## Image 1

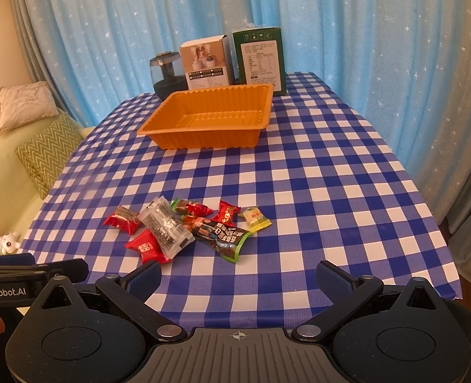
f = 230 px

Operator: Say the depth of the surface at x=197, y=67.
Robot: Maybe 25.9 inches.
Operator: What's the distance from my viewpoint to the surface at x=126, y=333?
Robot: The camera is 2.0 inches from the surface at x=126, y=333.
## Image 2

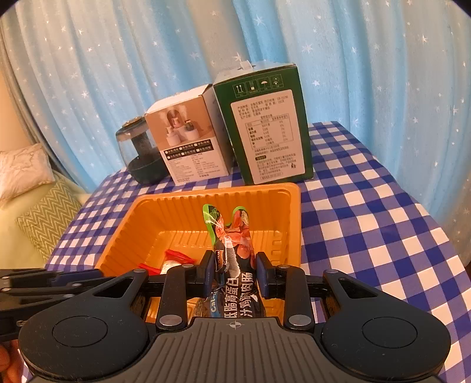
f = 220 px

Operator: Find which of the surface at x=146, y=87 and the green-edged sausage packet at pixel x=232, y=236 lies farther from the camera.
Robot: The surface at x=146, y=87, by depth.
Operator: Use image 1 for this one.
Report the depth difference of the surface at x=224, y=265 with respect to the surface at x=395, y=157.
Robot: Approximately -3.8 inches.
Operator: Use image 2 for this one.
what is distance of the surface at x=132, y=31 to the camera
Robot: Approximately 19.9 inches.
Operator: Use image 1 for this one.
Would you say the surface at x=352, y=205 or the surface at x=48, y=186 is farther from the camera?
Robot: The farther one is the surface at x=48, y=186.
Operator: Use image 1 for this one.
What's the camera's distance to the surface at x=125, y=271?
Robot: Roughly 11.7 inches from the viewpoint.
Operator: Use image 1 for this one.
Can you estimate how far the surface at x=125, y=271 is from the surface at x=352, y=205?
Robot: That's roughly 13.5 inches.
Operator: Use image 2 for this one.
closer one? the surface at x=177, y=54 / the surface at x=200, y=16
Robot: Going with the surface at x=200, y=16.
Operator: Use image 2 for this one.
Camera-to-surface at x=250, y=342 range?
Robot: It's roughly 1.9 inches from the lens.
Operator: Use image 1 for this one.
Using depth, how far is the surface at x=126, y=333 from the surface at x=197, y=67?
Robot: Best guess: 29.3 inches.
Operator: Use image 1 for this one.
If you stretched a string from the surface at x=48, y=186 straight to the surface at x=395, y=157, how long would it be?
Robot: Around 60.7 inches, point to point.
